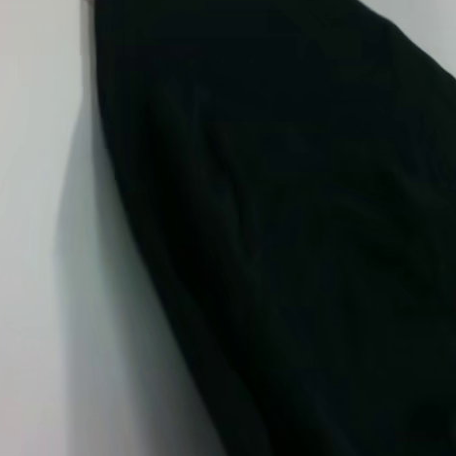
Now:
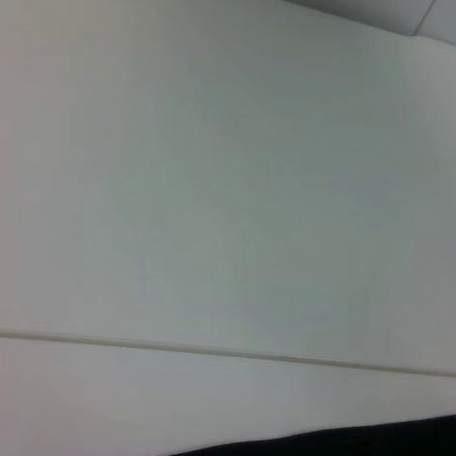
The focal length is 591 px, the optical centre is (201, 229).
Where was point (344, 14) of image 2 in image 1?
out of view
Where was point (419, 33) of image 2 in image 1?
out of view
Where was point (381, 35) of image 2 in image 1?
out of view
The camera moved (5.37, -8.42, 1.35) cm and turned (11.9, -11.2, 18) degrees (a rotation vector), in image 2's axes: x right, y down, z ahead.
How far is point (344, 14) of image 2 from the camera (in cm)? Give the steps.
In image 1: out of view, so can't triangulate
Estimated depth: about 78.5 cm
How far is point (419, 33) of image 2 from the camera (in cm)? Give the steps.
In image 1: out of view, so can't triangulate
Estimated depth: about 82.1 cm
